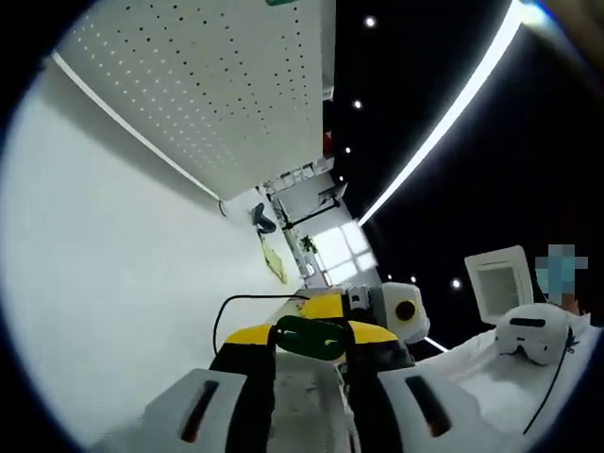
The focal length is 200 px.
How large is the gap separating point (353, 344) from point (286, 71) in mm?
400

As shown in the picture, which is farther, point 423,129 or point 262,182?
point 423,129

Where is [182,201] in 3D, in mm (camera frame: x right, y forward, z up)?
(-271, 371, 65)

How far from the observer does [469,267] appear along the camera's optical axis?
66.92 inches

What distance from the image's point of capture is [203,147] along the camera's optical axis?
1.218 feet

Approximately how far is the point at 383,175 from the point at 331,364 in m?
4.18

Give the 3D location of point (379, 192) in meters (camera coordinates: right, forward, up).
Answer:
(1.695, 4.376, 0.910)

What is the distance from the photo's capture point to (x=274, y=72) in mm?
269

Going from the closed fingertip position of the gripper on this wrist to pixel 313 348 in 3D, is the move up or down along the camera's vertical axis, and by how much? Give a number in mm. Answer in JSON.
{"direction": "down", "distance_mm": 18}

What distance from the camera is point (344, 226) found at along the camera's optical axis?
19.552 ft

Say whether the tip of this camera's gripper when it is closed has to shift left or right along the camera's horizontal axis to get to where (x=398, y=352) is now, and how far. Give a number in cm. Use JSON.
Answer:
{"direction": "right", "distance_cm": 4.1}

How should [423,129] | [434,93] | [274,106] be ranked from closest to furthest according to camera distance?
[274,106]
[434,93]
[423,129]

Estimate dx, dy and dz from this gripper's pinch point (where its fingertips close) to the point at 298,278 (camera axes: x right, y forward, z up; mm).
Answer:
(-69, 1551, -358)

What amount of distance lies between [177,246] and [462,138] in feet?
8.85

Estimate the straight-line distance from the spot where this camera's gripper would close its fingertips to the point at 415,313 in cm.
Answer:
14.7

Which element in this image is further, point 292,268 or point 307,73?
point 292,268

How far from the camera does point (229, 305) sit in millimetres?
395

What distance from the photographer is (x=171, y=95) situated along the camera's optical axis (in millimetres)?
213

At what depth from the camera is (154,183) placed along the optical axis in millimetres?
279

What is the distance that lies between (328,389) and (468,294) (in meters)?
3.73

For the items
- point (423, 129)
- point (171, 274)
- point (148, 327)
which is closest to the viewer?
point (148, 327)

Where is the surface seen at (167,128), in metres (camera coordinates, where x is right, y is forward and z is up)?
(-0.263, 0.270, 0.193)

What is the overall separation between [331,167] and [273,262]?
4.92m

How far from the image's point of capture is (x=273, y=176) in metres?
0.63

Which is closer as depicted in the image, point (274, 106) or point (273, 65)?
point (273, 65)

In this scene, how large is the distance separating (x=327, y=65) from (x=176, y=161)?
3.44 metres

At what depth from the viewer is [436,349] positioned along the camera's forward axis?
138.06 inches
